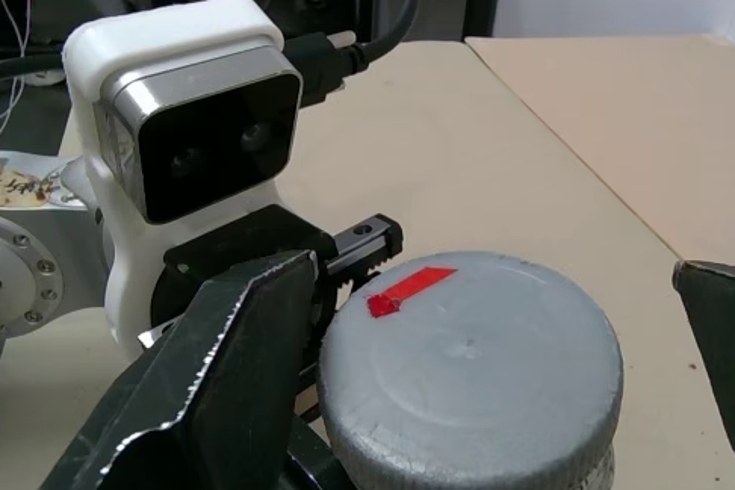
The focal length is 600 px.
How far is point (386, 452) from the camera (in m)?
0.079
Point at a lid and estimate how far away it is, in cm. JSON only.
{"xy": [477, 383], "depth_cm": 8.7}
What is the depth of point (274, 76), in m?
0.135
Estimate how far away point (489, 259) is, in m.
0.109
